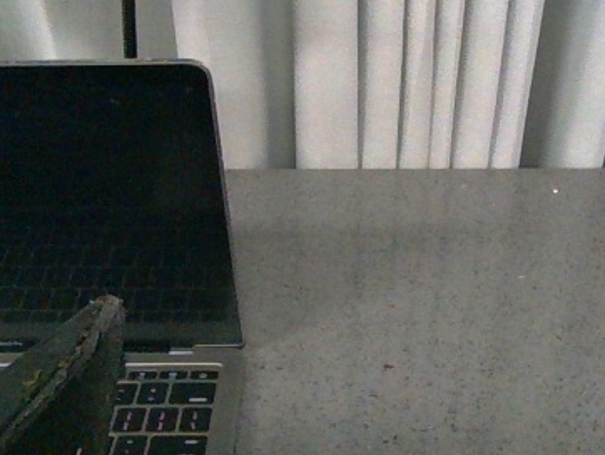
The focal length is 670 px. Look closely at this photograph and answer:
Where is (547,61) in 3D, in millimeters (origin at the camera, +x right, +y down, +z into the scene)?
(224, -152, 588)

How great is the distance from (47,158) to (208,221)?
0.288ft

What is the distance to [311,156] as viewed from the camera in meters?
0.63

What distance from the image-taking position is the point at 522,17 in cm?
52.7

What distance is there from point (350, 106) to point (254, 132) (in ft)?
0.31

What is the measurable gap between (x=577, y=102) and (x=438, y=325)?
0.901 ft

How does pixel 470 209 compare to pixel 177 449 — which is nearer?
pixel 177 449

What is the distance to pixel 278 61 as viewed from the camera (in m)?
0.60

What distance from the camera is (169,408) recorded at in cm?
39.9

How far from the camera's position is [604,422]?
39.0 centimetres

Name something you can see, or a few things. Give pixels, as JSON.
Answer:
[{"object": "laptop", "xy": [12, 211]}]

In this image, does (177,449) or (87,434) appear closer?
(87,434)

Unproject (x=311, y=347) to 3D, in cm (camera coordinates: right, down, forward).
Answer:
(0.6, 7.8, 44.7)

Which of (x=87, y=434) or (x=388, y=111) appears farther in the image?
(x=388, y=111)

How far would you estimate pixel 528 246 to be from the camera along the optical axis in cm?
52.6

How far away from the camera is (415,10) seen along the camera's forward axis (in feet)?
1.72

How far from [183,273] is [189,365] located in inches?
2.67

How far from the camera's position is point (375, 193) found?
1.948 feet
